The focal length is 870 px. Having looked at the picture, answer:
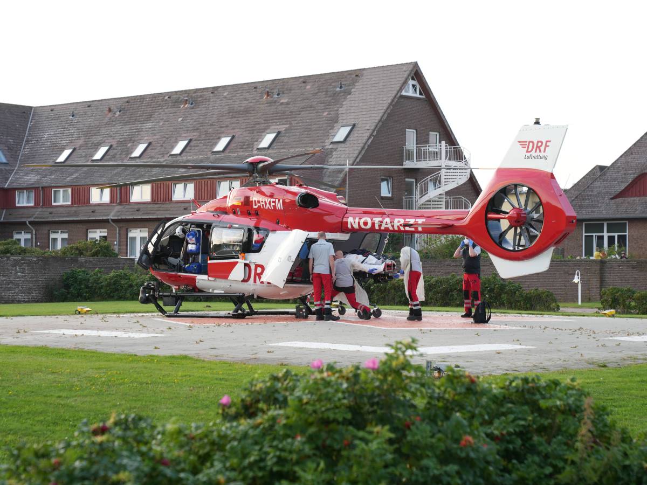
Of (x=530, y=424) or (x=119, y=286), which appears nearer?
(x=530, y=424)

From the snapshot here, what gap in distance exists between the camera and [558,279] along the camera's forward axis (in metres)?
34.8

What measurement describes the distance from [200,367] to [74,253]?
33.6 m

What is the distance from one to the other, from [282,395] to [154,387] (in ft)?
16.1

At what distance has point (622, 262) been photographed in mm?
33844

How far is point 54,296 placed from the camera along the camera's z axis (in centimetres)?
3719

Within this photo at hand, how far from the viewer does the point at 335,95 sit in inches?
2079

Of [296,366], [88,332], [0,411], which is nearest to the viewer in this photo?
[0,411]

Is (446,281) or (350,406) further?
(446,281)

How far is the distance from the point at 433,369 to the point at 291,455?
4189 millimetres

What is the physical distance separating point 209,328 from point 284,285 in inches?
128

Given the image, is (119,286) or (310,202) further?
(119,286)

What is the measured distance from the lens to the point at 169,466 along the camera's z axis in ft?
12.4

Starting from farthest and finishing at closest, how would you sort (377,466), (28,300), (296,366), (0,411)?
(28,300), (296,366), (0,411), (377,466)

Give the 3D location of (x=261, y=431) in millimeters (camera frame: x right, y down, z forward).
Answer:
(-304, 926, 4238)

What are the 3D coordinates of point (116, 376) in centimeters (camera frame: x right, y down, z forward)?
(-238, 154, 995)

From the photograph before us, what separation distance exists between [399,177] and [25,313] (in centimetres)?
3010

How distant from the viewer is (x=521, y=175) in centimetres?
1878

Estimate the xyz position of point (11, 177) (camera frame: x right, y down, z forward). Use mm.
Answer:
(-21310, -4431, 59156)

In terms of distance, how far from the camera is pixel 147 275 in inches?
1479

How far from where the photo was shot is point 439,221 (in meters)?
20.0

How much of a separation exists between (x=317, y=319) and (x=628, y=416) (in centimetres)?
1383

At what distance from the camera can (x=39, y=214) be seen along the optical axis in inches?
2253
